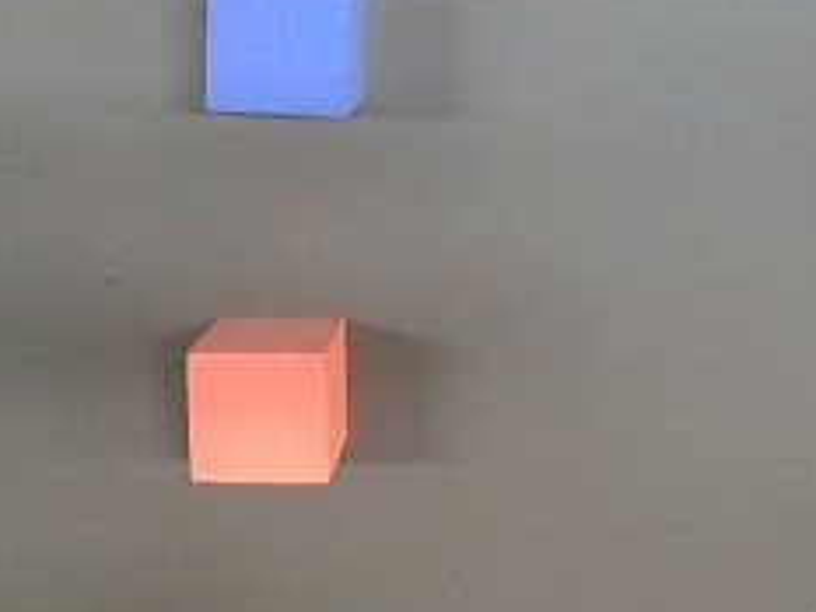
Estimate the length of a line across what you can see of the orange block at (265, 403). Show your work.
Physical size ≈ 7.1 cm
Edges: (187, 403), (348, 403)
Apparent size = 348 − 187 = 161 px
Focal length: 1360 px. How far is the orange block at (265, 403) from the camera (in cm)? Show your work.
Distance = focal length × physical size ÷ apparent size = 1360 × 7.1 ÷ 161 = 60.0 cm
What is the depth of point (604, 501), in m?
0.657
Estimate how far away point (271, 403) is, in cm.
59.3
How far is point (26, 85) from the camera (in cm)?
63.4
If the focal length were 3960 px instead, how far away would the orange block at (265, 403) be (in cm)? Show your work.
Distance = focal length × physical size ÷ apparent size = 3960 × 7.1 ÷ 161 = 174.6 cm
